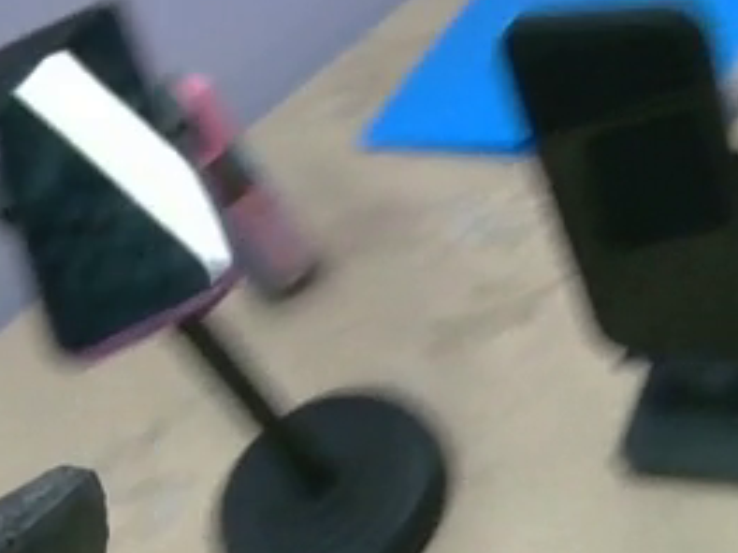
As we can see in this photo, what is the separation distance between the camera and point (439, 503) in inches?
20.07

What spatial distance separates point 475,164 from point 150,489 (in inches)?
9.66

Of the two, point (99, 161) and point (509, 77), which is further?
point (99, 161)

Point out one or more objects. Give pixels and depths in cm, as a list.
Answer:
- pink-cased phone (94, 192): 44.8 cm
- thin-stemmed round-base stand (329, 506): 51.8 cm

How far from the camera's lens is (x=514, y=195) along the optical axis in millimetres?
640

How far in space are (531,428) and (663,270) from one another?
0.367ft

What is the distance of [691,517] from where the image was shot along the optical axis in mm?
454

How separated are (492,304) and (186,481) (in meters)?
0.17

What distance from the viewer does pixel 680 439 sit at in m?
0.47

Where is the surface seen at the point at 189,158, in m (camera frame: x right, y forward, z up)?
(-0.064, 0.452, 0.042)

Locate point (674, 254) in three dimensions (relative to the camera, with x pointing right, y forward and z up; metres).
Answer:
(0.110, 0.434, 0.008)

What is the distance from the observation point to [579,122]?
0.41 metres

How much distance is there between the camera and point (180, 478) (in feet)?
1.97

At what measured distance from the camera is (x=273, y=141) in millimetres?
785

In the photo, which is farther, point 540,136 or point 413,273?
point 413,273

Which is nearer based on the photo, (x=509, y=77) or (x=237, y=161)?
(x=509, y=77)

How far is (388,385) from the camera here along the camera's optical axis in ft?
1.90

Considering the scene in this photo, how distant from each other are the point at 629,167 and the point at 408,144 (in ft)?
1.00
